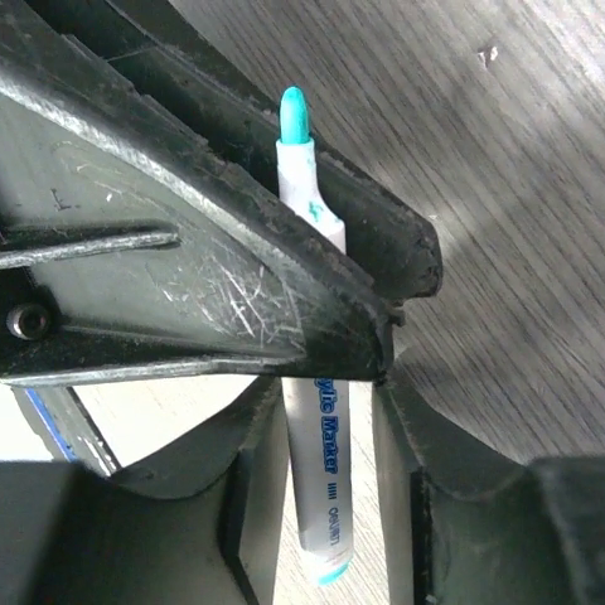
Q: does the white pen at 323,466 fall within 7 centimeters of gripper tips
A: yes
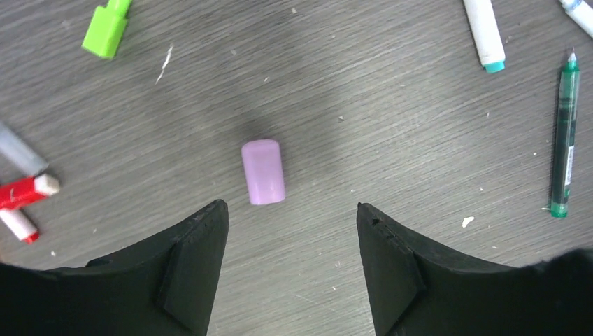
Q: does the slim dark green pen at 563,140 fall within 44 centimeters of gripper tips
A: yes
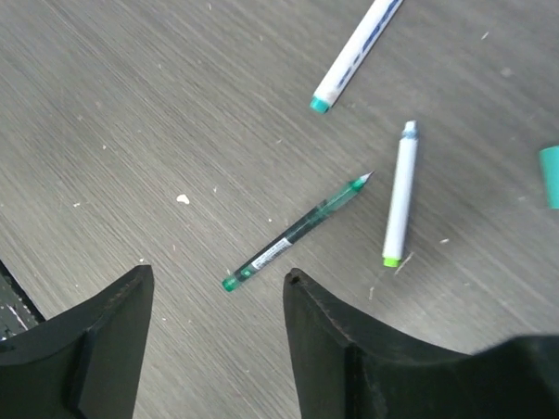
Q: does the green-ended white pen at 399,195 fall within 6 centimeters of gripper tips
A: no
